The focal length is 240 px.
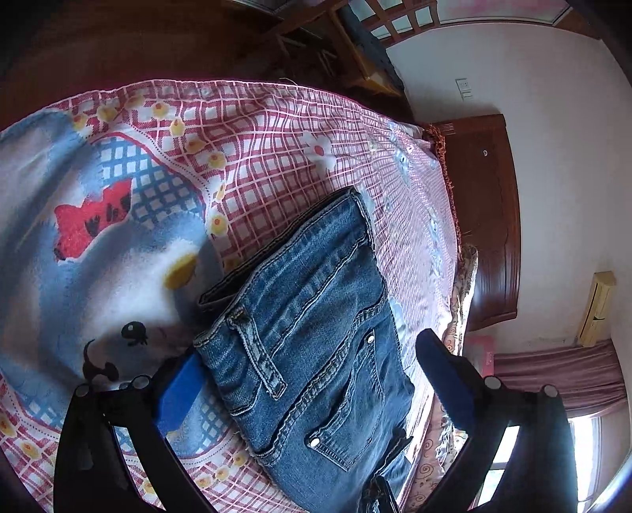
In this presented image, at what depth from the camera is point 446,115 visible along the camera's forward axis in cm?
130.9

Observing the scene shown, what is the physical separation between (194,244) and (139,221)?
28 millimetres

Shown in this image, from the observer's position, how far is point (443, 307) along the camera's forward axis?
2.977 ft

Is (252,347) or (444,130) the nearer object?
(252,347)

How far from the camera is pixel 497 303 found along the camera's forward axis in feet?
5.651

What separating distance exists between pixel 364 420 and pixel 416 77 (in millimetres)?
1971

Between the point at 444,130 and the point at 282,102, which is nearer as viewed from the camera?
the point at 282,102

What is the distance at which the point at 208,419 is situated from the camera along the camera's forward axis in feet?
0.320

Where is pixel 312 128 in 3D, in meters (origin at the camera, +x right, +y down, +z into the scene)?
(-0.003, -0.125, 0.197)

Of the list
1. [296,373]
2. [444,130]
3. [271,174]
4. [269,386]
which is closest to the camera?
[269,386]

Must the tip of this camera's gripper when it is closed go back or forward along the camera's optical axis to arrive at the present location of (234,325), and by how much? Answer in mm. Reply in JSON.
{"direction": "back", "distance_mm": 37}

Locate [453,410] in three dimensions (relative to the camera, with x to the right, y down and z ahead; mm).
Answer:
(49, 51, 65)

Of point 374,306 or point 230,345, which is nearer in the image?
point 230,345

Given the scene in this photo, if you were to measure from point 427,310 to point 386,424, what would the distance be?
0.373 meters

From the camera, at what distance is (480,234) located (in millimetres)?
1538

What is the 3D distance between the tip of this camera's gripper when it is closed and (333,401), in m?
0.075

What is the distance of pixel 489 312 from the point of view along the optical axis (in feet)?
5.864

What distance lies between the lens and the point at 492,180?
132.0cm

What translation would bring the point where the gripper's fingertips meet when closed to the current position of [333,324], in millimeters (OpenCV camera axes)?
(13, 7, 36)

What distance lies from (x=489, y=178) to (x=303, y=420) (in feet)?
6.116

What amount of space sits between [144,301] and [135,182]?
4.9cm

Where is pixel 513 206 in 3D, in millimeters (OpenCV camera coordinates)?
(1476, -442, 1326)

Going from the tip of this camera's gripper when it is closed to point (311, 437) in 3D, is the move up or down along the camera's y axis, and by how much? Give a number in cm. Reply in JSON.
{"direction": "down", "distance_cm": 8.6}

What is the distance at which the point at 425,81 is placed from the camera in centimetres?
124.3

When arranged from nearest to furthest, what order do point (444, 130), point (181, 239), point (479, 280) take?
point (181, 239) < point (444, 130) < point (479, 280)

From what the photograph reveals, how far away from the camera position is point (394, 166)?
1.367ft

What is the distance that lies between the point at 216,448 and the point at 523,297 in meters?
2.488
